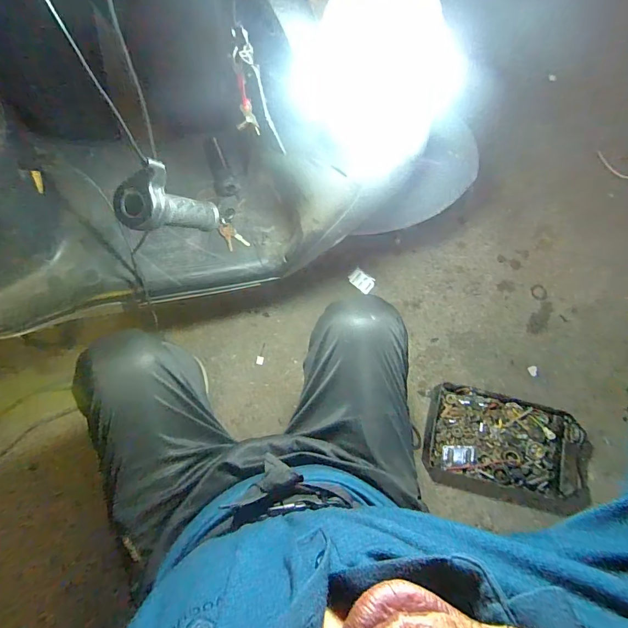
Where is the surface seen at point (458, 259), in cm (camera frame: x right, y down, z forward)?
(41.3, -15.6, 108.8)

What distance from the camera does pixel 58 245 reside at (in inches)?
27.13

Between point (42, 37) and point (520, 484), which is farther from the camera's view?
point (520, 484)

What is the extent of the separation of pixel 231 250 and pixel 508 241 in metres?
0.811

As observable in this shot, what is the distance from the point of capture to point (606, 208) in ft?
3.215

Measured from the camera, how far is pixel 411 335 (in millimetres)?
1053

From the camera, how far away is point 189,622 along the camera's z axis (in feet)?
0.731

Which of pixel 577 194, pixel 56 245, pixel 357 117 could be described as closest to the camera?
pixel 357 117

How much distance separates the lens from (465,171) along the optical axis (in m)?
0.752

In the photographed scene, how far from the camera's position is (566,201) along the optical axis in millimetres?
1060

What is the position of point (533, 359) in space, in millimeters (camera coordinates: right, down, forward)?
(588, 121, 1018)

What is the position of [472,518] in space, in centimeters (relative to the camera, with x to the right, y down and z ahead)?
(37.9, 48.9, 91.0)

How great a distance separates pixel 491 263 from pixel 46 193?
1.058 meters

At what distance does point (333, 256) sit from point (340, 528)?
83.8cm

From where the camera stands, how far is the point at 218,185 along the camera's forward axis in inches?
30.55

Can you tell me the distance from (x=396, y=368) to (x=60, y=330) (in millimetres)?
912

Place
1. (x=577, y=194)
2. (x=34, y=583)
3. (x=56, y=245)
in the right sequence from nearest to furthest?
1. (x=56, y=245)
2. (x=34, y=583)
3. (x=577, y=194)

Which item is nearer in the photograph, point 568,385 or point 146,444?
point 146,444

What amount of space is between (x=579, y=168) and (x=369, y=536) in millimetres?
1136

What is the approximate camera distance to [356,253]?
1.074 m

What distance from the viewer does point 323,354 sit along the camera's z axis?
0.573 meters

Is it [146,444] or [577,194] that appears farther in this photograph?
[577,194]

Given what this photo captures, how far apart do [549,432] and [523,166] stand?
0.732 m
